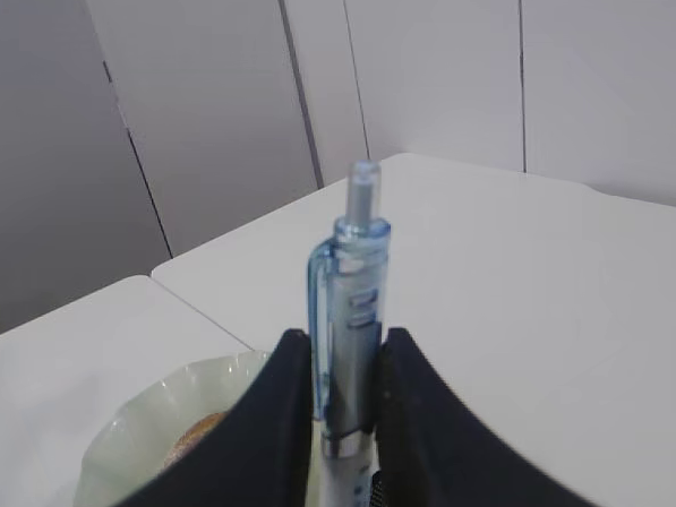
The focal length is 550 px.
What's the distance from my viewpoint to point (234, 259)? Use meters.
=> About 0.876 meters.
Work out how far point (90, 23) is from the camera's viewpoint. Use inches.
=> About 43.8 inches.
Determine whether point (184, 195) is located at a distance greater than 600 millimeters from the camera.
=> Yep.
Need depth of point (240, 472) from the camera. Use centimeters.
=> About 7.0 centimeters.
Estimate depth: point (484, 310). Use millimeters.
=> About 653 millimeters.
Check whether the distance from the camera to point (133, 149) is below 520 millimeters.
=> Nope.
